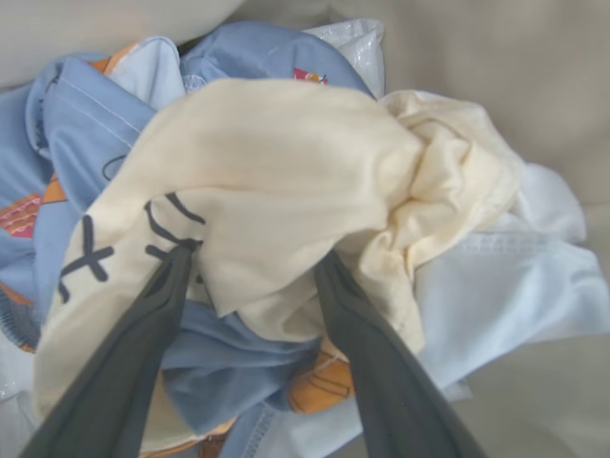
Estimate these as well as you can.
What distance separates the spot at x=0, y=197 from the camera in cm?
=> 11.0
Between the spot at x=375, y=83 and the spot at x=605, y=200, what's closest to the camera?
=> spot at x=605, y=200
How far is the spot at x=567, y=170 away from the spot at x=605, y=200 in cm?
=> 2.2
Camera-to-spot at x=567, y=170 range in cm?
=> 17.6
Range to the spot at x=603, y=137 in cm?
=> 15.6
Give me the direct distance from the spot at x=0, y=197 to the spot at x=603, y=137. In cm, please.
=> 27.1
What's the camera depth reading for the spot at x=3, y=441 in cm?
=> 14.5
